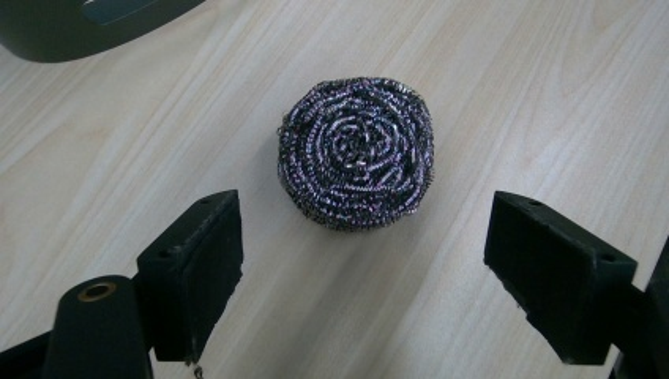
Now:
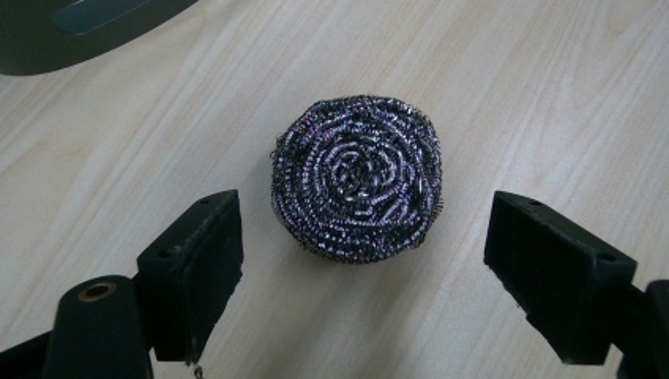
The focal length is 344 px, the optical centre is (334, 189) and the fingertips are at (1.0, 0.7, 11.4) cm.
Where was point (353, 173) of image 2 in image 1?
[352, 144]
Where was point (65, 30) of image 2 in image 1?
[92, 19]
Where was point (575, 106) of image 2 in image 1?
[562, 94]
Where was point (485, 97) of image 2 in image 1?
[477, 85]
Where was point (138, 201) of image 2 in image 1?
[153, 177]
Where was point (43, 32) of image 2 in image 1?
[73, 20]
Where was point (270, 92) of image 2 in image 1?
[277, 79]
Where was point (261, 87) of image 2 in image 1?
[269, 74]
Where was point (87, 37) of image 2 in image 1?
[113, 26]
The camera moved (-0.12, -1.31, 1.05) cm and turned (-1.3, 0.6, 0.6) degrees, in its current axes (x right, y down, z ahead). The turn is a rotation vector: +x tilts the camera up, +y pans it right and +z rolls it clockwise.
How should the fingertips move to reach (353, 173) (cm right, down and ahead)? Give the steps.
In image 1: (352, 144)
Lens distortion: small
Corrected for the turn = (352, 144) rotated by (1.3, -0.6, -0.6) degrees = (348, 136)
Disparity in y = 136 - 173 = -37 px
Pixels from centre = 136 - 189 = -53 px
Depth = (focal length * move down - pixels from centre * move ahead) / disparity = (344 * (-1.31) - (-53) * 1.05) / (-37) = (-450.64 - (-55.65)) / (-37) = -394.99 / (-37) = 10.7 cm
Right of the camera = (x - centre x) * depth / focal length = (353 - 334) * 10.7 / 344 = 0.6 cm
Down from the camera = (y - centre y) * depth / focal length = (173 - 189) * 10.7 / 344 = -0.5 cm
From the fingertips = (right, down, depth) - fingertips = (0.6, -0.5, 10.7) - (1.0, 0.7, 11.4) = (-0.4, -1.2, -0.7) cm
Between the fingers? maybe
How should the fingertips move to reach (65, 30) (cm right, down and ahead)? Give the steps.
In image 1: (92, 19)
Lens distortion: small
Corrected for the turn = (92, 19) rotated by (1.3, -0.6, -0.6) degrees = (82, 10)
Disparity in y = 10 - 30 = -20 px
Pixels from centre = 10 - 189 = -179 px
Depth = (focal length * move down - pixels from centre * move ahead) / disparity = (344 * (-1.31) - (-179) * 1.05) / (-20) = (-450.64 - (-187.95)) / (-20) = -262.69 / (-20) = 13.1 cm
Right of the camera: about -10.4 cm
Down from the camera: about -6.2 cm
From the fingertips = (right, down, depth) - fingertips = (-10.4, -6.2, 13.1) - (1.0, 0.7, 11.4) = (-11.4, -6.9, 1.7) cm
Between the fingers? no
